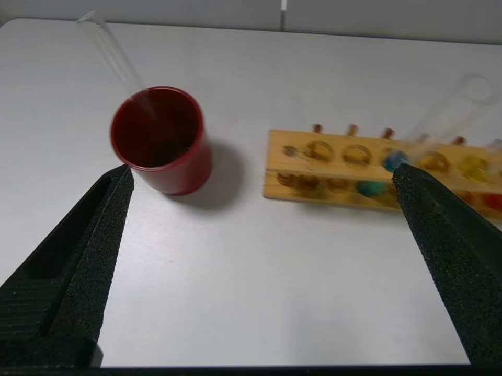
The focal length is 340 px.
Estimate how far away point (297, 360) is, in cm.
30.4
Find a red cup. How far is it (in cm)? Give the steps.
Position in the image: (157, 129)
Opposite edges: (147, 89), (172, 195)
Span in pixels = √((172 - 147)² + (195 - 89)²) = 109 px
Real span ≈ 10.4 cm
Depth = focal length × real span / span in pixels = 340 × 10.4 / 109 = 32.4 cm
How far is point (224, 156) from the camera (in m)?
0.376
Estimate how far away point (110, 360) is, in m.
0.314
